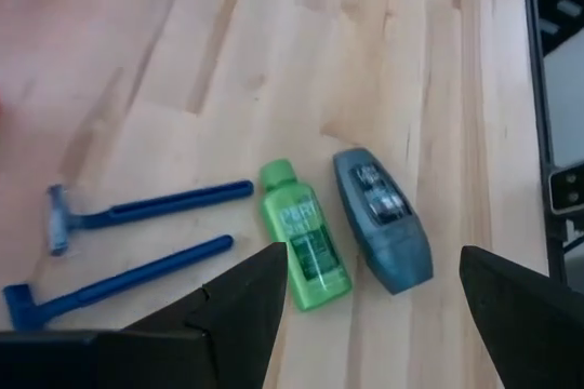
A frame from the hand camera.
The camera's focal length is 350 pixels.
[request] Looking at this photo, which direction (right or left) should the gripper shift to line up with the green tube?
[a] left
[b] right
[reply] [a]
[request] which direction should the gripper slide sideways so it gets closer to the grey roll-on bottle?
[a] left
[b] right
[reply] [b]
